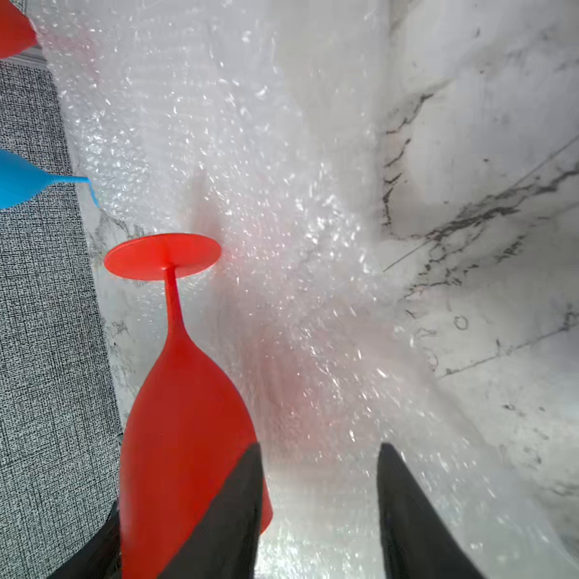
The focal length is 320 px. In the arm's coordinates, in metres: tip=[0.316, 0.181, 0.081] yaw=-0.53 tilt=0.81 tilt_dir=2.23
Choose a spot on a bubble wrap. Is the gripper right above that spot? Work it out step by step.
Bubble wrap: at (218, 99)
Spot straight below the gripper: (434, 380)
Error right in the image ≈ -0.158 m
Error up in the image ≈ 0.139 m
Image right, in the arm's axes = (cos(yaw), sin(yaw)) = (cos(-0.53), sin(-0.53)) = (0.863, -0.506)
Image up, in the arm's axes = (-sin(yaw), cos(yaw)) = (0.506, 0.863)
Move = error right × image right + error up × image up = -0.158 × (0.863, -0.506) + 0.139 × (0.506, 0.863) = (-0.066, 0.200) m
Goal = tip + move = (0.316, 0.181) + (-0.066, 0.200) = (0.250, 0.381) m
Distance to move = √((-0.066)² + 0.200²) = 0.211 m
Lined up (within 0.02 m)? 0.211 ≥ 0.02, so no
